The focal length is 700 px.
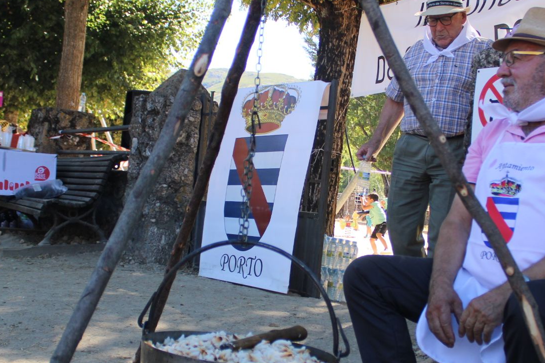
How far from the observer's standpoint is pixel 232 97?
2757 millimetres

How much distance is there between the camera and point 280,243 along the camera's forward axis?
5.95m

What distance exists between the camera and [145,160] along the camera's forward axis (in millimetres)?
7320

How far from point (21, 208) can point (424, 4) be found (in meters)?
4.87

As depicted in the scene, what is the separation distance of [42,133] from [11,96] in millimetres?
11435

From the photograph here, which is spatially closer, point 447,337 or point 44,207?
point 447,337

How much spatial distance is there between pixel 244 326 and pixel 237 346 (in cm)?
242

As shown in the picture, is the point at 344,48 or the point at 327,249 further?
the point at 344,48

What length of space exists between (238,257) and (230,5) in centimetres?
421

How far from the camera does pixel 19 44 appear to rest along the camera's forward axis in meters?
20.5

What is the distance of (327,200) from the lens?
6.06m

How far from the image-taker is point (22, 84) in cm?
2083

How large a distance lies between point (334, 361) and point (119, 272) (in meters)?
4.77

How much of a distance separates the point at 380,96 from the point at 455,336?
86.9 feet

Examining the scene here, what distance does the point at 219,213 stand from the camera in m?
6.65

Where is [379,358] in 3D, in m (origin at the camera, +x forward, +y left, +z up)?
(2.67, -0.42, -0.69)

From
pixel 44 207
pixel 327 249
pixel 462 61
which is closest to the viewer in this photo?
pixel 462 61

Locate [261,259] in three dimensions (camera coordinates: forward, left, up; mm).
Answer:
(6173, 95, -692)

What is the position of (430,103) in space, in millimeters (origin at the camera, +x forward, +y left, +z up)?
(4276, -972, 476)

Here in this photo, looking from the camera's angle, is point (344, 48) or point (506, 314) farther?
point (344, 48)

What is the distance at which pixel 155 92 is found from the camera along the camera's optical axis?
24.2 ft

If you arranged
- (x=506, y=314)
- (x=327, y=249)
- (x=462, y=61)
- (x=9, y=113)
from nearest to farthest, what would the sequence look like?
(x=506, y=314)
(x=462, y=61)
(x=327, y=249)
(x=9, y=113)

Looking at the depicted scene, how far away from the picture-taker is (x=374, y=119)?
31405mm
